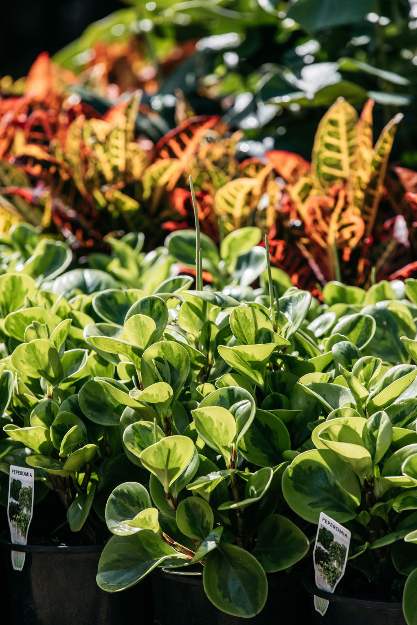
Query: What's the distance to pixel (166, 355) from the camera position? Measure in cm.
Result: 86.4 centimeters, roughly.
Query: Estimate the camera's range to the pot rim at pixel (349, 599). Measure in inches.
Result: Maybe 31.4 inches.
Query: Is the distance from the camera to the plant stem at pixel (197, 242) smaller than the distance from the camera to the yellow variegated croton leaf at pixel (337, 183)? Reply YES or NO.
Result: YES
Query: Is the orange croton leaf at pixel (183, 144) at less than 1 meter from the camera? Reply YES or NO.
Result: NO
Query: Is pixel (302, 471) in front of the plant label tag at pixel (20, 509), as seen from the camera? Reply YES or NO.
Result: YES
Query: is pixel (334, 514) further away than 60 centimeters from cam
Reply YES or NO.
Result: YES
